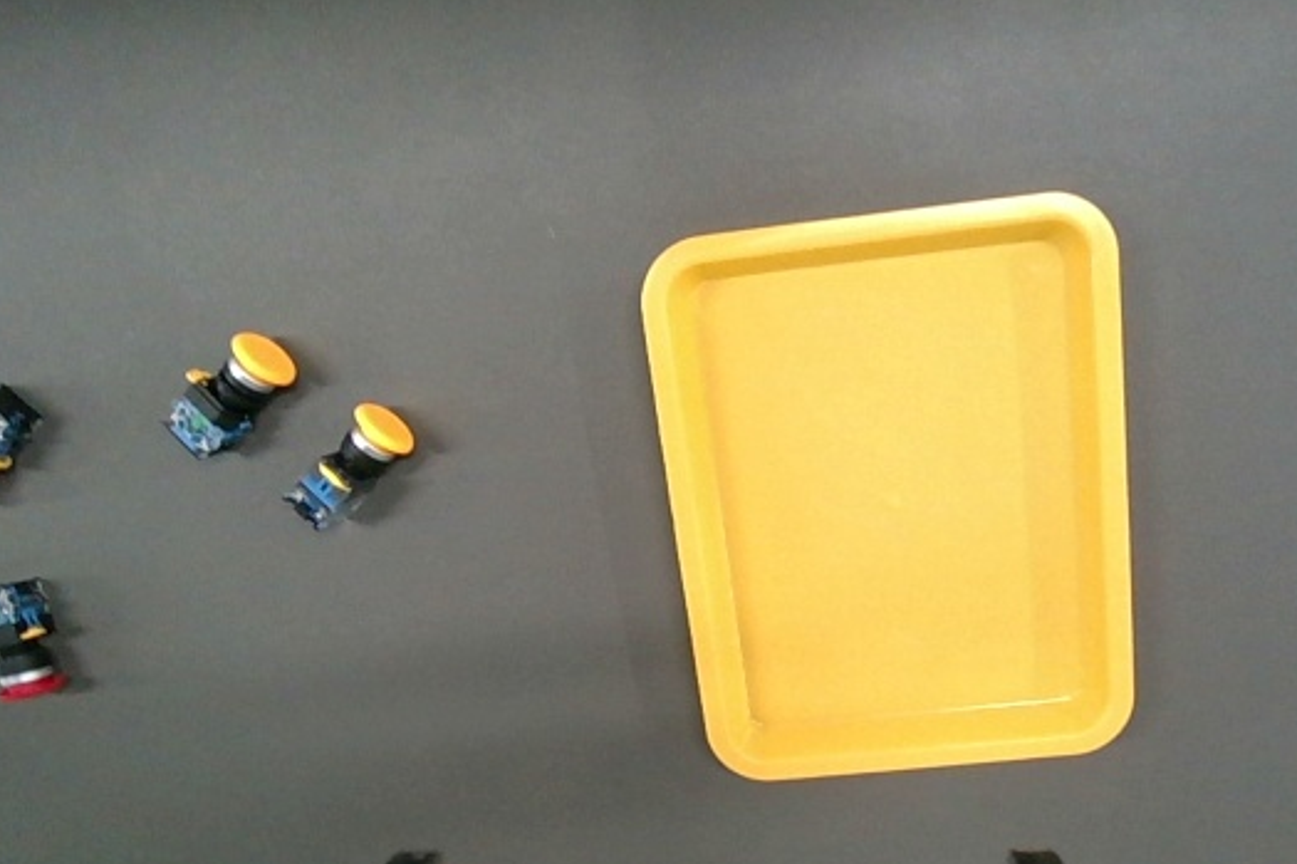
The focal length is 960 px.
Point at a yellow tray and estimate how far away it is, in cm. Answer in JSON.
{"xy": [889, 389], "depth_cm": 57.0}
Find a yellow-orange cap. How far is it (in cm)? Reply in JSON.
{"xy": [261, 357], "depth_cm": 56.8}
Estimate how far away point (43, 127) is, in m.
0.568
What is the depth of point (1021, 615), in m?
0.600
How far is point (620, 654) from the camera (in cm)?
62.6
